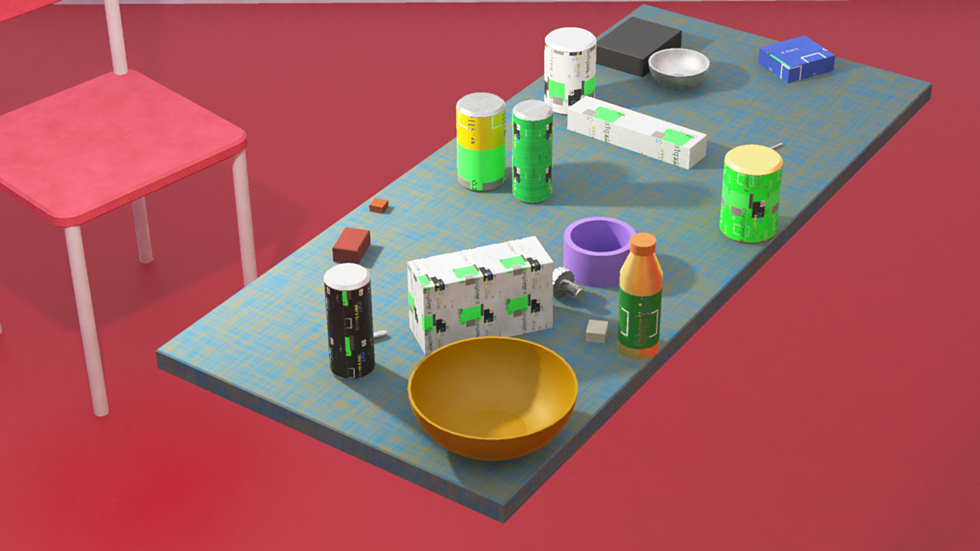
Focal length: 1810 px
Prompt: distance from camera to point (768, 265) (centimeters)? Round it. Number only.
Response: 391

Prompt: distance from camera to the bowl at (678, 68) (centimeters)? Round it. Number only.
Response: 274

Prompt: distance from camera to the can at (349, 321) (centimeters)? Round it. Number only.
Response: 206

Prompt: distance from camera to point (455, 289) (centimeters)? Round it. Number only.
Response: 211

